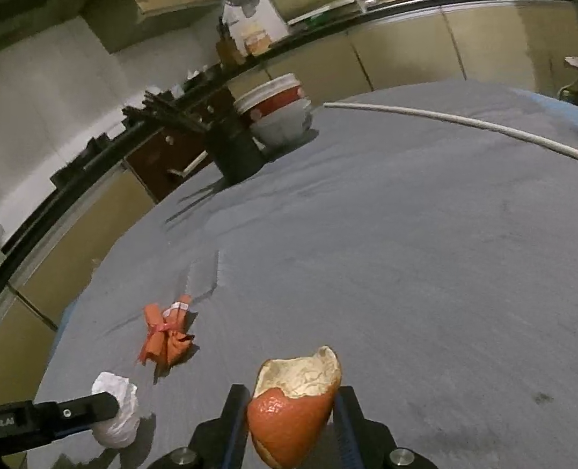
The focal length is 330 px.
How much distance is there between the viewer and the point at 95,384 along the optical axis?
0.187 metres

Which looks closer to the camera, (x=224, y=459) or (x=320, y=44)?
(x=224, y=459)

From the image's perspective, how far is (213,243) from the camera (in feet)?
1.294

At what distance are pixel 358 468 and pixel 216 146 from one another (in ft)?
1.633

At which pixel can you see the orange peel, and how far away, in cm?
[293, 415], 9.7 cm

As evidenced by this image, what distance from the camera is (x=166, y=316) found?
0.279m

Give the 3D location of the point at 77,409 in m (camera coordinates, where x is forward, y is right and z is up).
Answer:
(0.153, -0.135, -0.101)

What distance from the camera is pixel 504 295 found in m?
0.166

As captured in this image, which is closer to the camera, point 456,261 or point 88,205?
point 456,261

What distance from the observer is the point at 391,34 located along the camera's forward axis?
117.4 cm

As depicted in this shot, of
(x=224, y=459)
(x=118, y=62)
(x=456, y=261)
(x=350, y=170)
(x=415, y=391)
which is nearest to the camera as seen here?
(x=224, y=459)

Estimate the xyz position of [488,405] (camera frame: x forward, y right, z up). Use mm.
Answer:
(122, 99, -77)

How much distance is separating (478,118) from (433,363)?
1.123 ft

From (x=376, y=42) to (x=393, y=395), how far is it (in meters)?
1.457

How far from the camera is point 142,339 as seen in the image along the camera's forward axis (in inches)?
12.09

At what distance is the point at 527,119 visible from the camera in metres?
0.310

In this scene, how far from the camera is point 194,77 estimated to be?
1674 millimetres

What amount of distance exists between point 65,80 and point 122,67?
0.349 metres
